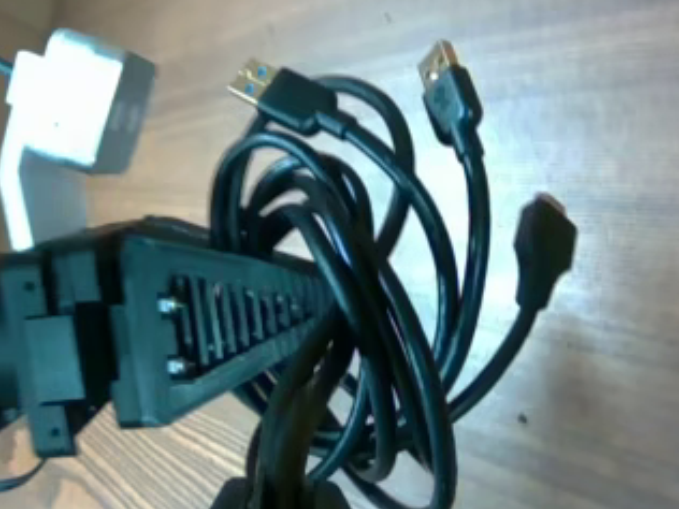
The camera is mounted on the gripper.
> What is the distance between the camera and the spot at pixel (456, 202)? [cm] Reply in plain English.
Approximately 39.7 centimeters.
> camera to the spot at pixel (641, 439) distance pls
[cm] Reply in plain English.
The depth is 30.6 centimeters.
> Give me the depth of the spot at pixel (84, 59). [cm] Reply in plain English.
20.8 centimeters.
